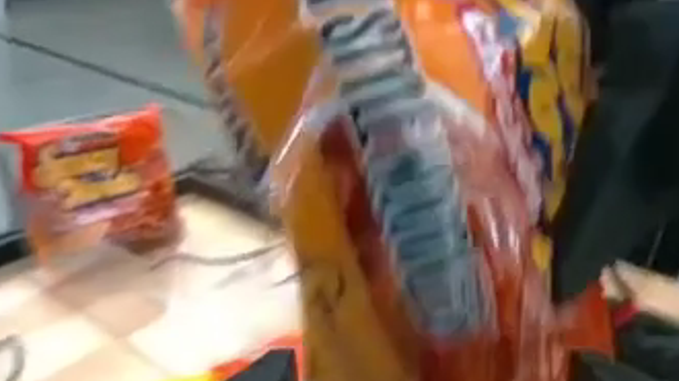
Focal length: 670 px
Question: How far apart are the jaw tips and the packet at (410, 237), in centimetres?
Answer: 2.7 cm.

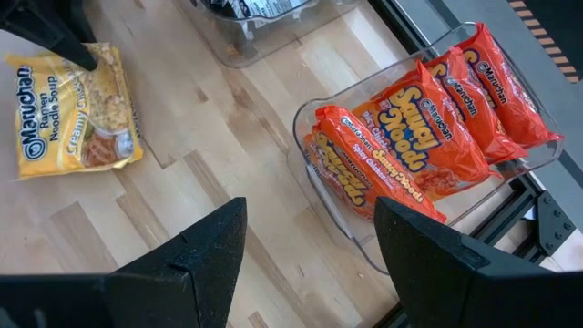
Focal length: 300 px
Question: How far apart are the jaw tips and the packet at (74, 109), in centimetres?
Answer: 30.3 cm.

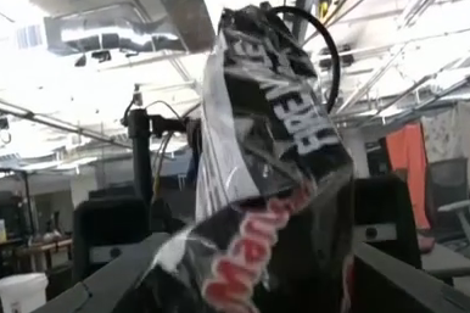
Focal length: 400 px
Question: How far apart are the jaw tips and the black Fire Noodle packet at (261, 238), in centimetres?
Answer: 3.8 cm.

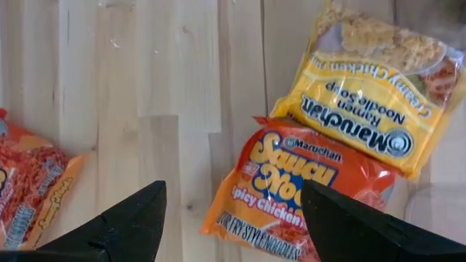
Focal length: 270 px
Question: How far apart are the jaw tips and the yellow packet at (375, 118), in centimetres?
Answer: 17.3 cm.

